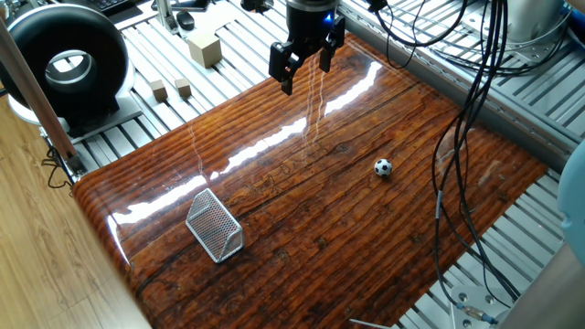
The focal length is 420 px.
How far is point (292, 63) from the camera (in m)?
0.67
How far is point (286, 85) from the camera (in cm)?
70.4
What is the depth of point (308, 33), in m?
0.63
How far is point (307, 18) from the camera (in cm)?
60.9
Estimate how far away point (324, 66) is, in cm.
75.3
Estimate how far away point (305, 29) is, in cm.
62.3
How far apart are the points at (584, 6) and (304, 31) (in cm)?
36.0
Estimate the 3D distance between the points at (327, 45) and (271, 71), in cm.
10.4
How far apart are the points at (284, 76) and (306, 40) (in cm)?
6.6
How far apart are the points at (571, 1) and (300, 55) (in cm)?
38.0
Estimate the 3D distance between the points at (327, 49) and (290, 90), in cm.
9.0
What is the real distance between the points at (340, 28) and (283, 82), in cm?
12.9
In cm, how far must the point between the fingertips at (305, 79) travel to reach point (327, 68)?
4.5
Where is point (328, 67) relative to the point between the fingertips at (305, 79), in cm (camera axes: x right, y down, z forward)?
4.0, -2.3, 0.4
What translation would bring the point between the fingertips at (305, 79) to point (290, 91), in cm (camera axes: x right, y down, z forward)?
-2.7, 2.6, -3.0
